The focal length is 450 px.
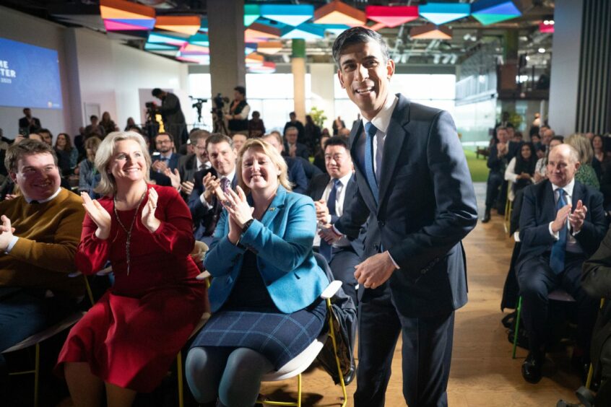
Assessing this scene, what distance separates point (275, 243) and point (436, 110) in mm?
902

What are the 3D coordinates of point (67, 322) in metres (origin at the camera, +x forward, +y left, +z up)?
(2.42, 1.27, -0.64)

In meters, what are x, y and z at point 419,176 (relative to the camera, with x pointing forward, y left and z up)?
(1.41, -0.36, 0.08)

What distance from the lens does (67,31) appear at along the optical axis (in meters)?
14.1

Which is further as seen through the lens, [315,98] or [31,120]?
[315,98]

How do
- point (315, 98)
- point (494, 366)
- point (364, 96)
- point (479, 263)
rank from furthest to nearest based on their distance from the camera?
point (315, 98) > point (479, 263) > point (494, 366) > point (364, 96)

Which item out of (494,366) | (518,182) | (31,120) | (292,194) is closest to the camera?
(292,194)

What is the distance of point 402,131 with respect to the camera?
142cm

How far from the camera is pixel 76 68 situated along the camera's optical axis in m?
14.3

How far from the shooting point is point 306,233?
213cm

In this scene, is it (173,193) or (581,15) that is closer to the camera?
(173,193)

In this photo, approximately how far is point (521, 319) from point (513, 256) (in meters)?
0.44

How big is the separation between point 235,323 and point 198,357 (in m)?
0.21

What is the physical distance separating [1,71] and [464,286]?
12.7 m

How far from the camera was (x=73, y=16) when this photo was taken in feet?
38.0

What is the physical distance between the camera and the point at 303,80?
18.9 meters

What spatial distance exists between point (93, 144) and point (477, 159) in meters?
18.1

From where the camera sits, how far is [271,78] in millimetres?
25781

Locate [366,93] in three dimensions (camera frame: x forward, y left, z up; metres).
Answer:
(1.42, -0.19, 0.35)

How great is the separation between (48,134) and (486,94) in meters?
18.0

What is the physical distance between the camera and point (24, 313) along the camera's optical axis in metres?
2.30

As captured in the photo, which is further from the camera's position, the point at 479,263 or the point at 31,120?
the point at 31,120

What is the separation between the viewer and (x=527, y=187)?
318cm
